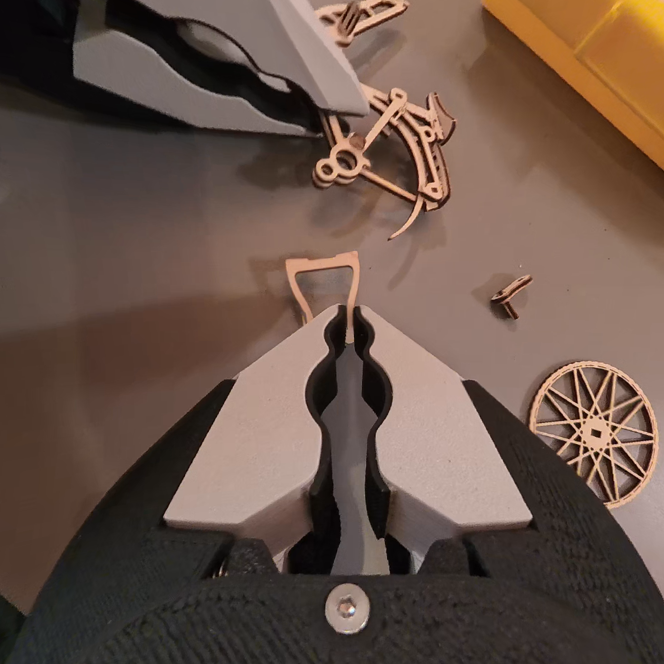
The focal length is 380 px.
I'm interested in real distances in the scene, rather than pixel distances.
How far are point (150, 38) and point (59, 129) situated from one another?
0.07m

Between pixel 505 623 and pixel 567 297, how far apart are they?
173mm

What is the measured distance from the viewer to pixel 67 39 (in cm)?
12.8

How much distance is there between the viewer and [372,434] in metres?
0.08

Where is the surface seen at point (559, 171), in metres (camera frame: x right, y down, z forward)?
(0.117, -0.081, 0.192)

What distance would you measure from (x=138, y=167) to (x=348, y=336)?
0.11 metres

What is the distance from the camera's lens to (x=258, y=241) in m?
0.17

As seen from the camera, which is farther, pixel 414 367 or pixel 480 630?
pixel 414 367

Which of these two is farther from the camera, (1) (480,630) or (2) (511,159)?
(2) (511,159)

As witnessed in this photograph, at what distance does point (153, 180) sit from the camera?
0.17 m

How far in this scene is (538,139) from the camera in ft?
0.64

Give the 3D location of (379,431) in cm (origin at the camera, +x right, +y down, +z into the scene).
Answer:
(1.0, 2.2, 8.1)

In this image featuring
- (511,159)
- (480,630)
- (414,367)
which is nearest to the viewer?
(480,630)

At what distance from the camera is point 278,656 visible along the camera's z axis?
45mm

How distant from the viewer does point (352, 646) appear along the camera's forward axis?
4.5 cm

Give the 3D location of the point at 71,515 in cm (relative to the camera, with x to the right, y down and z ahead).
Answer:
(-9.5, 6.8, 14.3)

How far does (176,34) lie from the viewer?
140 millimetres

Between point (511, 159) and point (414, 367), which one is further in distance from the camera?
point (511, 159)

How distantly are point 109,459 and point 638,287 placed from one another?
9.93 inches

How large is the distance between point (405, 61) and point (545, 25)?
0.227 ft

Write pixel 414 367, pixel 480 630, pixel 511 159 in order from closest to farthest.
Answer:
pixel 480 630 → pixel 414 367 → pixel 511 159

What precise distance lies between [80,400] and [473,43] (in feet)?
0.81

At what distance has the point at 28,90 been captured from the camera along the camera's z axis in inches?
6.61
